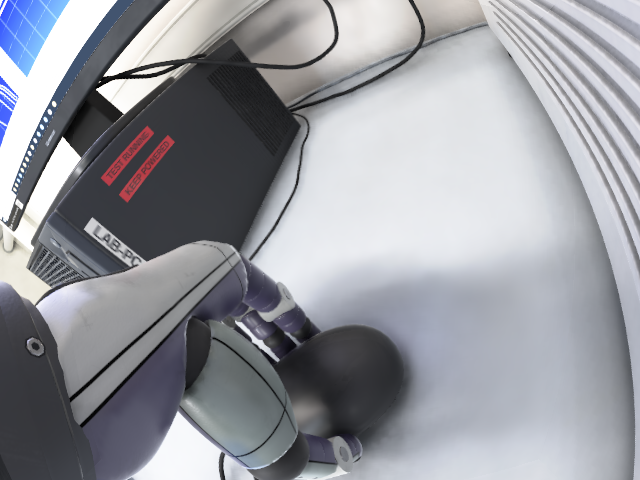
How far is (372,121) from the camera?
35.4 centimetres

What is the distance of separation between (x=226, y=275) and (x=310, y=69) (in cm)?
55.9

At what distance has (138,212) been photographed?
24.0 cm

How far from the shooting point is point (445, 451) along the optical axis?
119 millimetres

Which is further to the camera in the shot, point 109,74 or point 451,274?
point 109,74

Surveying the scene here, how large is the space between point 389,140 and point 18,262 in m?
3.947

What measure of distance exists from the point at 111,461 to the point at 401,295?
173mm

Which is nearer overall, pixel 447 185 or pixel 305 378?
pixel 305 378

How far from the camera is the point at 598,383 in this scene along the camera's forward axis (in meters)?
0.095

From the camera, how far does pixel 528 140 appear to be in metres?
0.202

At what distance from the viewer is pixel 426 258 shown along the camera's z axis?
0.197 metres

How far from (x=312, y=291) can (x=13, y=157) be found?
42.9cm

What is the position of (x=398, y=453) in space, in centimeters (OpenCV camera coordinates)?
(3.8, 10.3, 13.0)

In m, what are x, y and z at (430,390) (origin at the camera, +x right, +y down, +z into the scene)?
(0.055, 0.075, 0.143)

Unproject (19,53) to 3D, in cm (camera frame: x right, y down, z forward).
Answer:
(-31.0, -19.3, 19.0)

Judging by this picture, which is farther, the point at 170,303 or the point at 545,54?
the point at 545,54

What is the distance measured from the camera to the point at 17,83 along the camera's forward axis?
0.214 m

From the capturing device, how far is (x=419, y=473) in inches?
4.64

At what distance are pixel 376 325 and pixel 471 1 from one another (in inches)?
20.07

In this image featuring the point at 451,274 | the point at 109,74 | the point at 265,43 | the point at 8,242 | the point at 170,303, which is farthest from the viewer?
the point at 8,242

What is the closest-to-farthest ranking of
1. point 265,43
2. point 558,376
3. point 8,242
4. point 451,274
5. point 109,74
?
point 558,376, point 451,274, point 265,43, point 109,74, point 8,242

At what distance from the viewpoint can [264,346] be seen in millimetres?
228

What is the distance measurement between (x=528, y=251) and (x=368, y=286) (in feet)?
0.340
